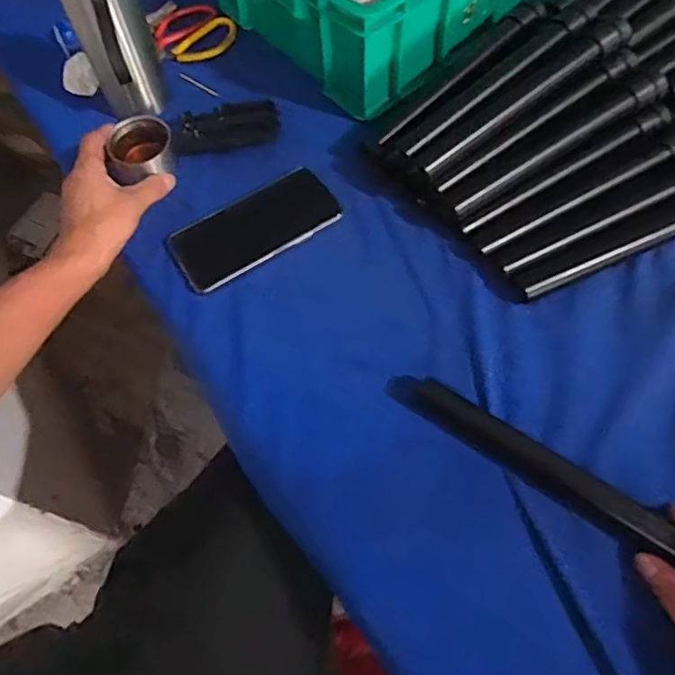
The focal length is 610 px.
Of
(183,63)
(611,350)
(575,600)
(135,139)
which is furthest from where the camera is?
(183,63)

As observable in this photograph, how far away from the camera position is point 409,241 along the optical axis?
0.572m

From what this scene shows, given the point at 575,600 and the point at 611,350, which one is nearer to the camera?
the point at 575,600

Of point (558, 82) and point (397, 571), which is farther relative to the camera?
point (558, 82)

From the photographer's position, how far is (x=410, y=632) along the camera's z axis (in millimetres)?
483

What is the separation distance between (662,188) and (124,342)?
1216 mm

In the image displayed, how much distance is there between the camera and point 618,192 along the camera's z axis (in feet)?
1.868

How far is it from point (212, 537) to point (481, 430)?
0.241 metres

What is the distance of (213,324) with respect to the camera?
21.40 inches

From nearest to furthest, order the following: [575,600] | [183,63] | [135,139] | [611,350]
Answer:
1. [575,600]
2. [611,350]
3. [135,139]
4. [183,63]

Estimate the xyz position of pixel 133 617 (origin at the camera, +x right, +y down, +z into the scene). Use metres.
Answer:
(-0.165, 0.216, 0.514)

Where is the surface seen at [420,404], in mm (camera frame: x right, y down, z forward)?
(64, 49, 517)

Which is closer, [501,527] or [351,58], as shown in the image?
[501,527]

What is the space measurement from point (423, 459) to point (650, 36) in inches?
19.02

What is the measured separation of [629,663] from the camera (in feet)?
1.445

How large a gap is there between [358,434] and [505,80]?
0.355 metres

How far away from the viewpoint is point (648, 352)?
52.2 cm

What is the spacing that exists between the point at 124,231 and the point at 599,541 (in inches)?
17.31

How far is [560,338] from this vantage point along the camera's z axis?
1.729 ft

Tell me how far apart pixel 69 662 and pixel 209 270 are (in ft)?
1.087

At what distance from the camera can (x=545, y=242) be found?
0.556 meters

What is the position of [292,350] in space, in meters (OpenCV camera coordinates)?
(-0.042, 0.008, 0.544)

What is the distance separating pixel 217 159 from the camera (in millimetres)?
618
